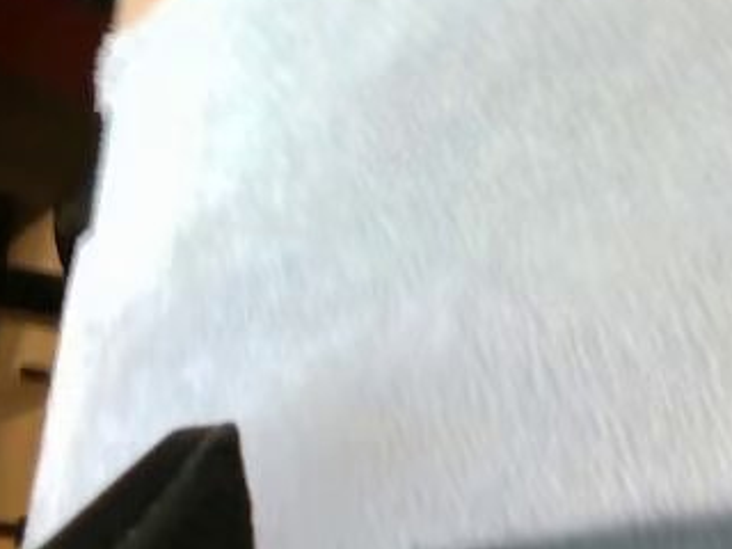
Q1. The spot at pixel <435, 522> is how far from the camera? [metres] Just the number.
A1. 0.371

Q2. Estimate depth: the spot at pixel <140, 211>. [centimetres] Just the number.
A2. 63.9

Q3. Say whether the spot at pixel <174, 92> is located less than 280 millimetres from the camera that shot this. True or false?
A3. False.

